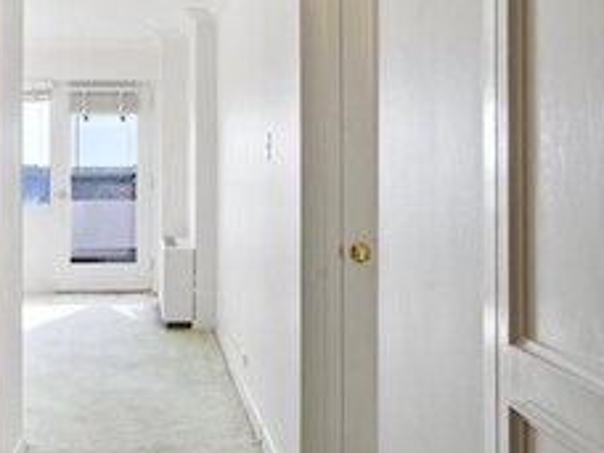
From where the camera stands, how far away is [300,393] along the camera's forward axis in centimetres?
335

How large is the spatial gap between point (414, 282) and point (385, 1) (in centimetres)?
64

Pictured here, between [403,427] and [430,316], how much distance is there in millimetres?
325

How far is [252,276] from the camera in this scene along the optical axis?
15.3 ft

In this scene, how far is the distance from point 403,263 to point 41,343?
494cm

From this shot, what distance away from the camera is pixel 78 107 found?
8.72 metres

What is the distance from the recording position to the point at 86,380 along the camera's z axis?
17.8 feet

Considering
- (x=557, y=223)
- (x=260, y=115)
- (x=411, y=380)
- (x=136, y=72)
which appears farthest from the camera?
(x=136, y=72)

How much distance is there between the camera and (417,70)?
184 cm

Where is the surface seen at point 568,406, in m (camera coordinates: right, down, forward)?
(0.33, 0.22, 1.22)

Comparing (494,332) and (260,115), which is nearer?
(494,332)

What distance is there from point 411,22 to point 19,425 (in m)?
2.81

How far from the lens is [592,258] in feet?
3.80

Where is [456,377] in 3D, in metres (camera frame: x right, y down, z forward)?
(0.26, 0.25, 1.65)

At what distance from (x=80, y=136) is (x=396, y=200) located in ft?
23.5

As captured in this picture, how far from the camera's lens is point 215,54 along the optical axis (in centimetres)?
693

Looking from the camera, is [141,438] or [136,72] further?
[136,72]

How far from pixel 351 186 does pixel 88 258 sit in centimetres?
598

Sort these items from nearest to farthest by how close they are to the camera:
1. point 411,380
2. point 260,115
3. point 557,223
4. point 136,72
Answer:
point 557,223, point 411,380, point 260,115, point 136,72

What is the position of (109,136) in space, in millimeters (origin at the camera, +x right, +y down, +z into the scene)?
(-1876, -882, 8853)

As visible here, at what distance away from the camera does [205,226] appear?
7096mm

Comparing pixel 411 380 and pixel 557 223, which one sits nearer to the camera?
pixel 557 223

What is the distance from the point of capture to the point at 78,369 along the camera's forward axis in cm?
567
